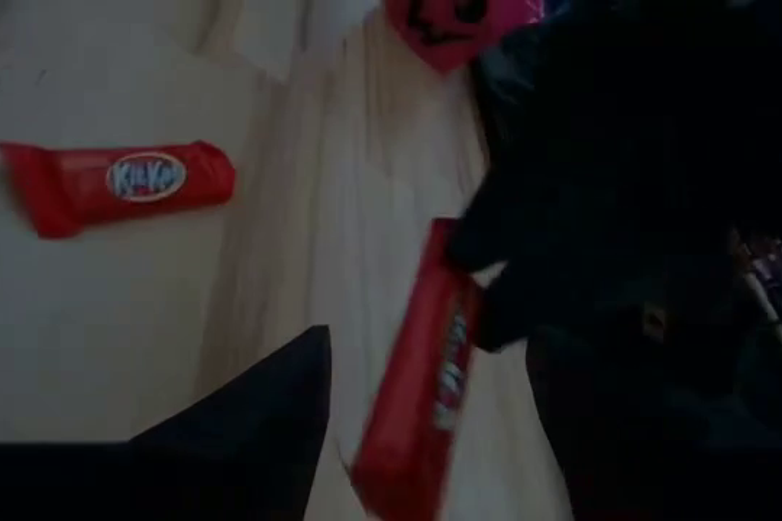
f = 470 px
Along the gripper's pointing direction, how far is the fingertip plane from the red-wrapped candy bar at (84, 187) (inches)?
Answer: Around 3.3 in forward.
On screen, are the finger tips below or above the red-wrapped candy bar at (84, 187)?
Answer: In the photo, the finger tips are below the red-wrapped candy bar at (84, 187).
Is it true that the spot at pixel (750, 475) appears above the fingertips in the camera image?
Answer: No.
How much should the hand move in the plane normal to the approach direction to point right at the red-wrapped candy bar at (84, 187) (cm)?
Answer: It's 12.9 cm left and 2.0 cm up.
